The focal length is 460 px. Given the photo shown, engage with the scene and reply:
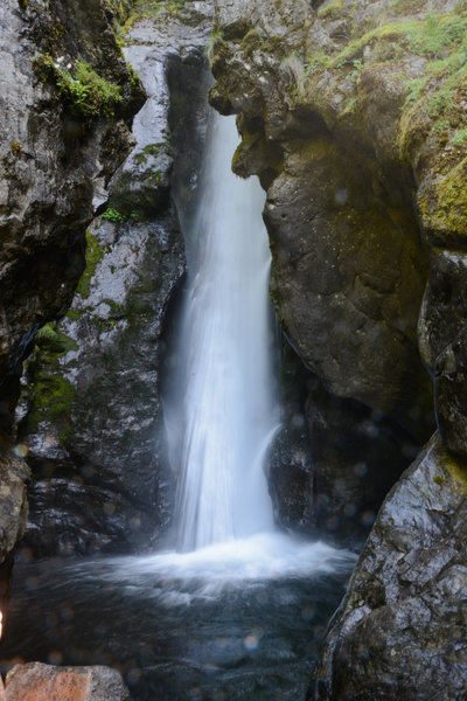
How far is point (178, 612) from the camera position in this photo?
7371mm

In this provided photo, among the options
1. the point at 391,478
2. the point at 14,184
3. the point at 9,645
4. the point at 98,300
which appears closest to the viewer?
the point at 14,184

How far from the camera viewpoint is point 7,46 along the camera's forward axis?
4871mm

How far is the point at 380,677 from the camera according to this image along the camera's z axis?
3461 mm

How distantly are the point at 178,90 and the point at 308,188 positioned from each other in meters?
10.2

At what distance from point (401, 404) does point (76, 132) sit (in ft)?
21.3

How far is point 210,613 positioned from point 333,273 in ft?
19.7

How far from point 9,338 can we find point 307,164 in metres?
6.12

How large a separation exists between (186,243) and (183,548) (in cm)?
949

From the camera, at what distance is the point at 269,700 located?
504cm

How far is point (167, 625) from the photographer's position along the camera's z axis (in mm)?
6895

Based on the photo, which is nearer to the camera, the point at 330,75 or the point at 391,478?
the point at 330,75

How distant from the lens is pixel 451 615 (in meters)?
3.44

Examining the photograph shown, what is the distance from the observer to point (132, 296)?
1229 cm

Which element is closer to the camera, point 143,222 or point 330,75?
point 330,75

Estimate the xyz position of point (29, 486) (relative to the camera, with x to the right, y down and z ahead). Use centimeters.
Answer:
(-468, 313, 1060)

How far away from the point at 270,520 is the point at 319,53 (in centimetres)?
976

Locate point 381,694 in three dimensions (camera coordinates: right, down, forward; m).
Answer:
(1.08, 2.52, 3.39)

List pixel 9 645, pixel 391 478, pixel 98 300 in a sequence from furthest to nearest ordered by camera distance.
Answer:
1. pixel 98 300
2. pixel 391 478
3. pixel 9 645

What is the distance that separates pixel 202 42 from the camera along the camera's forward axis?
54.1 feet

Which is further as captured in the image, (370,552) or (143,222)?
(143,222)

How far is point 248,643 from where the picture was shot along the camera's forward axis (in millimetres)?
6301

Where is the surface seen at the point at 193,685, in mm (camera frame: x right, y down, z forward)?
(-468, 3884, 5355)
